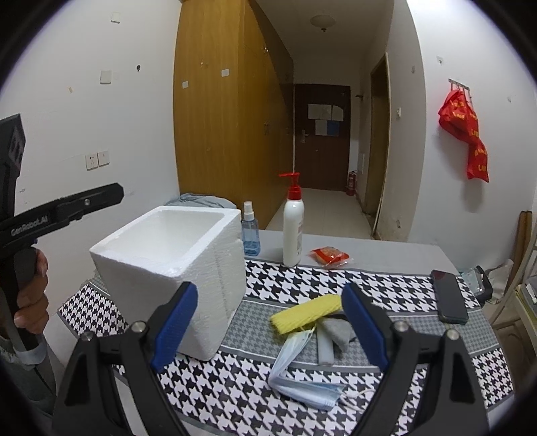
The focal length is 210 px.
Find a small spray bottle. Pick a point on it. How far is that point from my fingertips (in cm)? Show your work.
Where the fingertips would meet: pixel (270, 284), depth: about 12.9 cm
Small spray bottle: pixel (250, 226), depth: about 46.8 cm
Ahead = object depth - fingertip depth = 46.8 - 12.9 = 33.9 cm
Right of the fingertips: about -4.2 cm
Down from the fingertips: about -4.1 cm
Distance = sqrt(ahead^2 + right^2 + down^2) = sqrt(33.9^2 + (-4.2)^2 + (-4.1)^2) = 34.4 cm
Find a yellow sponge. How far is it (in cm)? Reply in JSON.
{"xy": [299, 315], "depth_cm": 28.8}
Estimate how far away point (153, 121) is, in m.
1.19
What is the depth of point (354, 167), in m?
3.47
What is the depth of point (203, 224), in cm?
32.4
